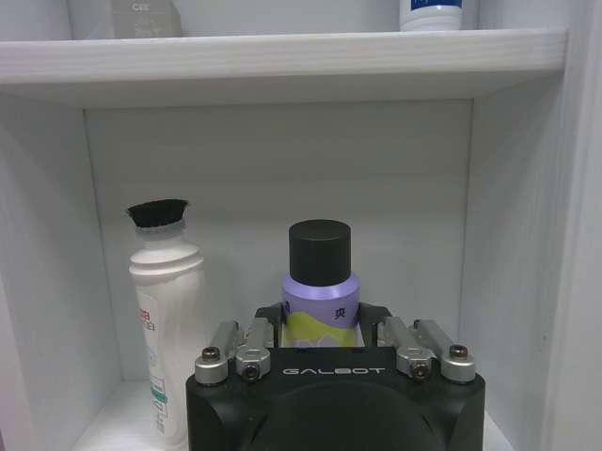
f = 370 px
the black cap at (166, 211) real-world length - 3 cm
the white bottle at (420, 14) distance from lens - 21 cm
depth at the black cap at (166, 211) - 20 cm
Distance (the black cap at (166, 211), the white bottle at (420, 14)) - 18 cm
